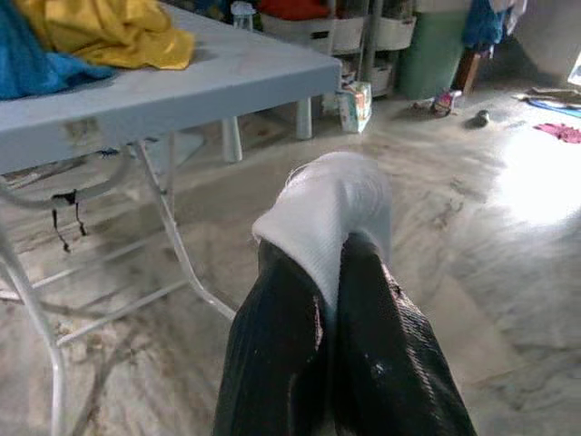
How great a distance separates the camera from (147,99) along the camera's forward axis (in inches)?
16.62

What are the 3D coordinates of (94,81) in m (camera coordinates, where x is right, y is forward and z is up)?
(-0.249, 0.464, 0.172)

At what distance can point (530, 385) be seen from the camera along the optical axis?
2.986 feet

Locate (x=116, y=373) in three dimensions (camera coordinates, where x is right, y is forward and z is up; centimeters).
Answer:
(-43.3, 90.7, -38.2)

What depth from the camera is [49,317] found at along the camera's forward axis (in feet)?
3.385

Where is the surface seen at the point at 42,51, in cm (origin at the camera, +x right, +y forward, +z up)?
(-29.2, 43.1, 19.5)

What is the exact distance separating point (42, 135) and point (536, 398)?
1110 mm

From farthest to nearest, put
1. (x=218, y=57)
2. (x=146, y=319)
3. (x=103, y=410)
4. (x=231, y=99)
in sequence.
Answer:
(x=146, y=319) → (x=103, y=410) → (x=218, y=57) → (x=231, y=99)

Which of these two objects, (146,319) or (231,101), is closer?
(231,101)

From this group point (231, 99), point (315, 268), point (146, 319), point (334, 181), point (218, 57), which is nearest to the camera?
point (315, 268)

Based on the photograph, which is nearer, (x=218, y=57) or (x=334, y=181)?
(x=334, y=181)

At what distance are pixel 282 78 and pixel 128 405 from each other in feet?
2.625

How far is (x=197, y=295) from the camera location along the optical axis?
1089mm

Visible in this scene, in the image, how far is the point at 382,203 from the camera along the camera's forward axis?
0.329ft

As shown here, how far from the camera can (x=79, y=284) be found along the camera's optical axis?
1.125m

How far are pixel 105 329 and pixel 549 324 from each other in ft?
4.075

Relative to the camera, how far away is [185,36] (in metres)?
0.538

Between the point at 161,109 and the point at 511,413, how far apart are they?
3.206 feet

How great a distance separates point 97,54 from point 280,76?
0.784ft

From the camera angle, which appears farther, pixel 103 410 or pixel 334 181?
pixel 103 410

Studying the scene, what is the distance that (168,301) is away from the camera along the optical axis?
107.5 centimetres

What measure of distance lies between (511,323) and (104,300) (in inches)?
46.28

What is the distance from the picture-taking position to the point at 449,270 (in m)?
1.213
